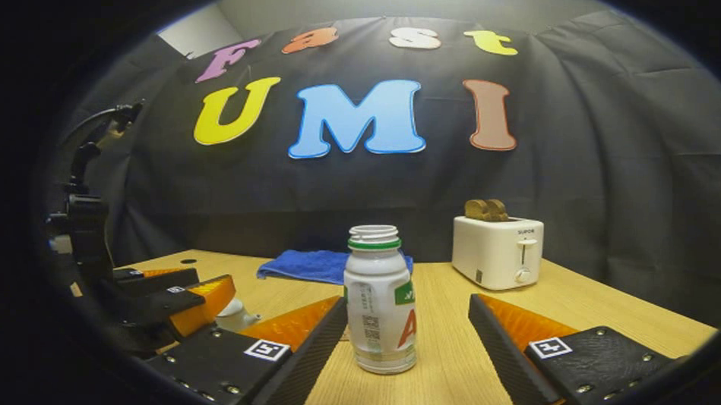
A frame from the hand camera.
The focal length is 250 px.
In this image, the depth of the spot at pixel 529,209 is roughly sixty-five centimetres.
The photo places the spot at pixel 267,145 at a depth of eighty-one centimetres.
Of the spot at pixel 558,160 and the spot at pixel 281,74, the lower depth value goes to the spot at pixel 558,160.
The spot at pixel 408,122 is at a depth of seventy-two centimetres.
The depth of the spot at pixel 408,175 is seventy-two centimetres.
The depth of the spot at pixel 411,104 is seventy-three centimetres.
